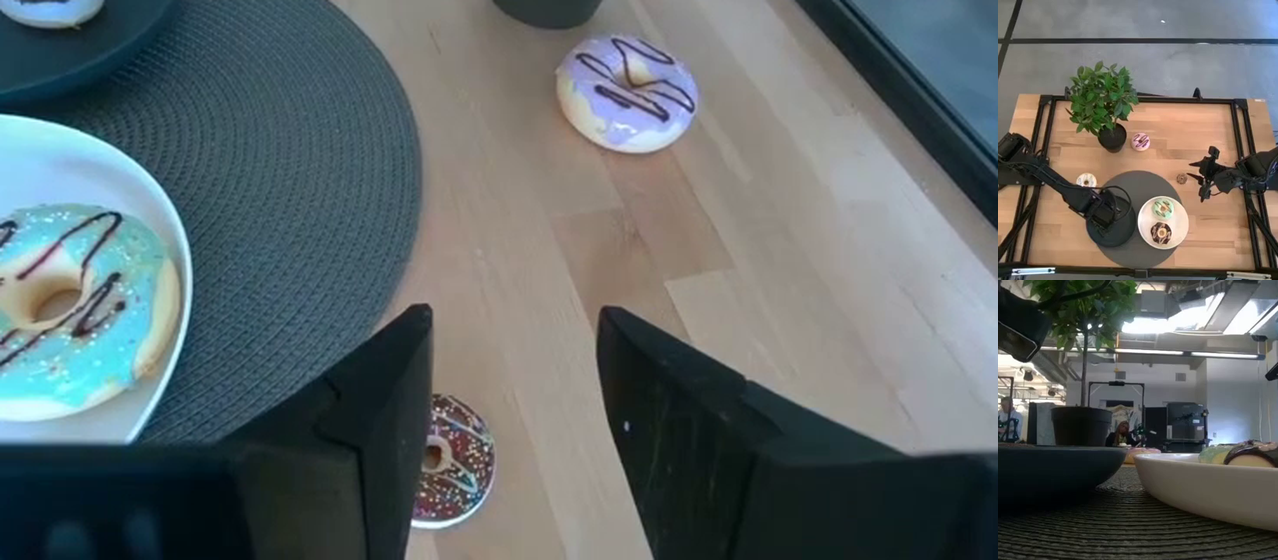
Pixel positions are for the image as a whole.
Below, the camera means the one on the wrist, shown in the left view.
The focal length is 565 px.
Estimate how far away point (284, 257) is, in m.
0.26
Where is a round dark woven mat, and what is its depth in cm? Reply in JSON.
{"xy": [312, 124], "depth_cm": 30.4}
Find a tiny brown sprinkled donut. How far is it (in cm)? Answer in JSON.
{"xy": [456, 452], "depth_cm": 21.1}
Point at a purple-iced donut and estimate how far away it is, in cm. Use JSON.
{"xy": [628, 89], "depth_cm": 32.1}
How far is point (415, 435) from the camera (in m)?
0.09
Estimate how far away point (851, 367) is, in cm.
27.7
